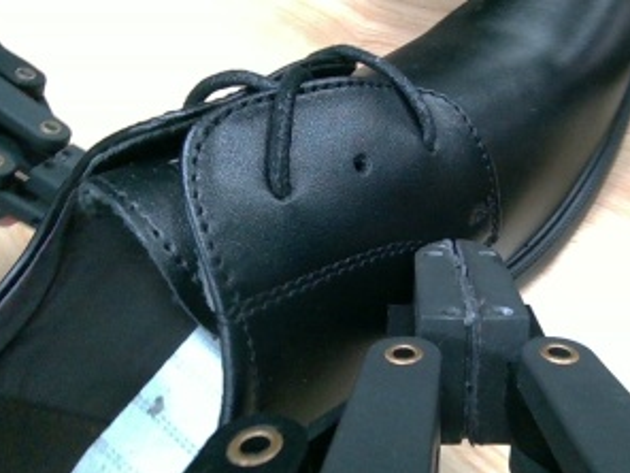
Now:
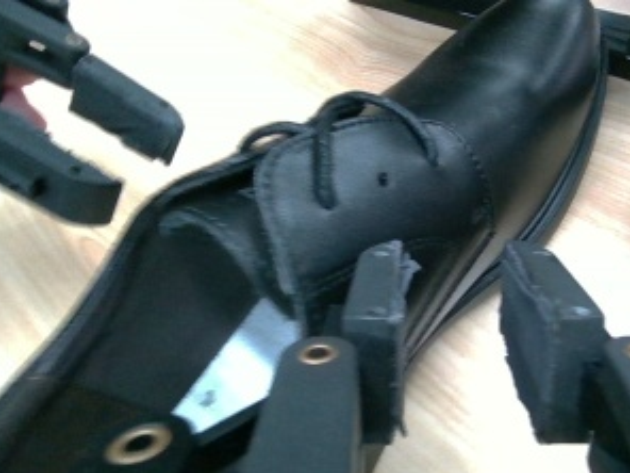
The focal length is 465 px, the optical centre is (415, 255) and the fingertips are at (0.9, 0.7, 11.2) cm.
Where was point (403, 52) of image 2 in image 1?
[405, 23]
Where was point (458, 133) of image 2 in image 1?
[463, 109]
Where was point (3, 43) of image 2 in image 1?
out of view
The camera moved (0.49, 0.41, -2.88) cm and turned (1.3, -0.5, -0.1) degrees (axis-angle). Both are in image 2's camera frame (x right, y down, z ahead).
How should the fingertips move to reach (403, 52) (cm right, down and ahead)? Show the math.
Match in image 1: (405, 23)
Lens distortion: small
Without the rotation = (405, 23) rotated by (-1.3, 0.5, 0.1) degrees = (410, 36)
Parallax in y = 36 − 52 = -16 px
Pixels from centre = 36 − 255 = -219 px
Depth = (focal length × move down − pixels from centre × move ahead) ÷ parallax = (465 × 0.41 − (-219) × (-2.88)) ÷ (-16) = (190.65 − 630.72) ÷ (-16) = -440.07 ÷ (-16) = 27.5 cm
Right of the camera = (x − centre x) × depth ÷ focal length = (403 − 415) × 27.5 ÷ 465 = -0.7 cm
Down from the camera = (y − centre y) × depth ÷ focal length = (52 − 255) × 27.5 ÷ 465 = -12.0 cm
From the fingertips = (right, down, depth) − fingertips = (-0.7, -12.0, 27.5) − (0.9, 0.7, 11.2) = (-1.6, -12.7, 16.3) cm
Between the fingers? no
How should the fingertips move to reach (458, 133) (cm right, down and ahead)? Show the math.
Match in image 1: (463, 109)
Lens distortion: small
Without the rotation = (463, 109) rotated by (-1.3, 0.5, 0.1) degrees = (467, 120)
Parallax in y = 120 − 133 = -13 px
Pixels from centre = 120 − 255 = -135 px
Depth = (focal length × move down − pixels from centre × move ahead) ÷ parallax = (465 × 0.41 − (-135) × (-2.88)) ÷ (-13) = (190.65 − 388.8) ÷ (-13) = -198.15 ÷ (-13) = 15.2 cm
Right of the camera = (x − centre x) × depth ÷ focal length = (458 − 415) × 15.2 ÷ 465 = 1.4 cm
Down from the camera = (y − centre y) × depth ÷ focal length = (133 − 255) × 15.2 ÷ 465 = -4.0 cm
From the fingertips = (right, down, depth) − fingertips = (1.4, -4.0, 15.2) − (0.9, 0.7, 11.2) = (0.5, -4.7, 4.0) cm
Between the fingers? no
